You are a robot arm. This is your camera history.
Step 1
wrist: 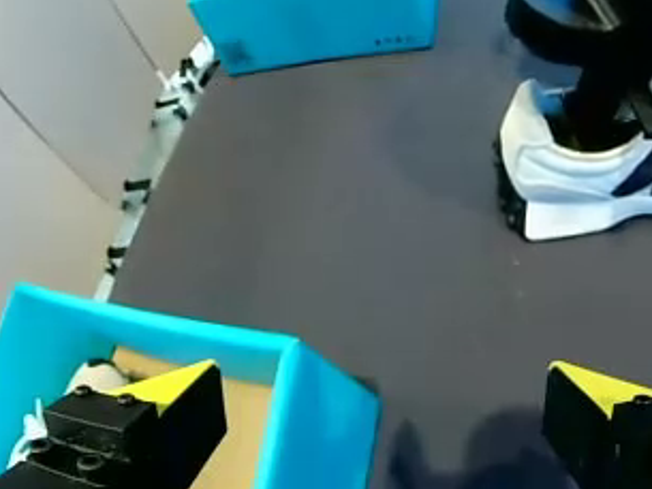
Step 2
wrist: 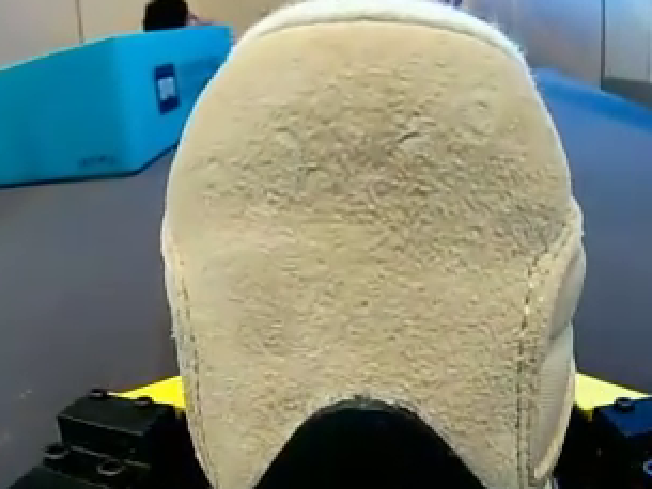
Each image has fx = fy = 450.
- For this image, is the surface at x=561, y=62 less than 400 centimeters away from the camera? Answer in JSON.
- {"answer": true}
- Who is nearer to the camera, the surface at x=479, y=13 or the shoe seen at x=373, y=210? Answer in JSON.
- {"answer": "shoe seen at x=373, y=210"}
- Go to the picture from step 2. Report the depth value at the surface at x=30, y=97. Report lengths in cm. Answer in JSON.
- {"answer_cm": 40.2}
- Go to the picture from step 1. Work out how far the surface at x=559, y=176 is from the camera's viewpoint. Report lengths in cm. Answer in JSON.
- {"answer_cm": 28.8}
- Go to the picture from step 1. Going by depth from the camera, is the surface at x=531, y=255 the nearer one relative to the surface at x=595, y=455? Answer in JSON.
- {"answer": false}
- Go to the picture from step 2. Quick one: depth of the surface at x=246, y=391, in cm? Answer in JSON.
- {"answer_cm": 6.3}
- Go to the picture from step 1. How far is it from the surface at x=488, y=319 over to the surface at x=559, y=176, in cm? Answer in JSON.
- {"answer_cm": 12.0}
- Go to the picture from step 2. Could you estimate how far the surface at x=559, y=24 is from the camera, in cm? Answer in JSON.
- {"answer_cm": 172.5}
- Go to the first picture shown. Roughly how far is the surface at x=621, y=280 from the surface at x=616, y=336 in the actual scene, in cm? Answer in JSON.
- {"answer_cm": 4.6}
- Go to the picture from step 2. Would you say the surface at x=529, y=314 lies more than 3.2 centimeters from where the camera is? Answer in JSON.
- {"answer": true}
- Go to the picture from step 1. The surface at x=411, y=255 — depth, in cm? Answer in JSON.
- {"answer_cm": 37.9}
